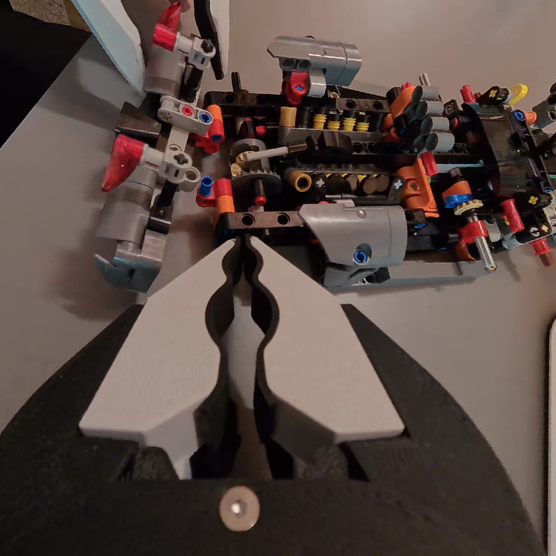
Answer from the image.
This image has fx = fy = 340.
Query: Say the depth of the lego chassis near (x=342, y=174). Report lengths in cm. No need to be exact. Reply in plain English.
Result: Roughly 16 cm.
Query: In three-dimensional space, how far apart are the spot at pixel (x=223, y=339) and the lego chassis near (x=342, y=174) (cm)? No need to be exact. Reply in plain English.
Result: About 9 cm apart.
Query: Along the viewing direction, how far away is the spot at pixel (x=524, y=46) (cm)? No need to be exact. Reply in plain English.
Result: 29 cm or so.
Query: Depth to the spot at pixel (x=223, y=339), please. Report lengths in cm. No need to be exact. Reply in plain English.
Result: Around 15 cm.
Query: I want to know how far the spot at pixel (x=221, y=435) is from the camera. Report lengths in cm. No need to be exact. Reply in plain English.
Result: Estimated at 14 cm.
